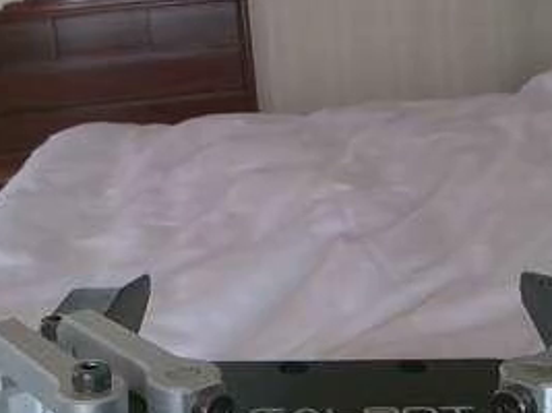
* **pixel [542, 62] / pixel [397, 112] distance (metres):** 2.58
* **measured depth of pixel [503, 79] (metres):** 3.93
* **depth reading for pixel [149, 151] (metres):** 1.46
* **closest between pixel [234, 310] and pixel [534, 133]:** pixel [234, 310]
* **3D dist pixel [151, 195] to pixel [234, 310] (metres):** 0.47
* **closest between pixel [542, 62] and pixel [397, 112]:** pixel [397, 112]
